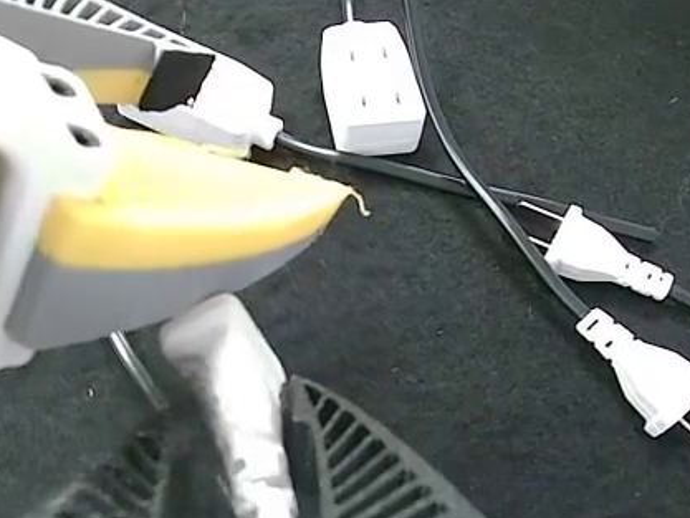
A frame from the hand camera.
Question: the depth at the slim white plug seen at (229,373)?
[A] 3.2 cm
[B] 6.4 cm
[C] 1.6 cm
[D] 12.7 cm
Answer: D

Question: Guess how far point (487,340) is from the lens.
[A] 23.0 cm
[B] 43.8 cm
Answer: A

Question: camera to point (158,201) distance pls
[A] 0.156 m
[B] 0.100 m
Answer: B

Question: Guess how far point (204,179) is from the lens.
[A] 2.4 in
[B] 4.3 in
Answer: B

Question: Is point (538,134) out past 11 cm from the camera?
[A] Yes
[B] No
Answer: A

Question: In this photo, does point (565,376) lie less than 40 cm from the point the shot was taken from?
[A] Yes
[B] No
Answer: A

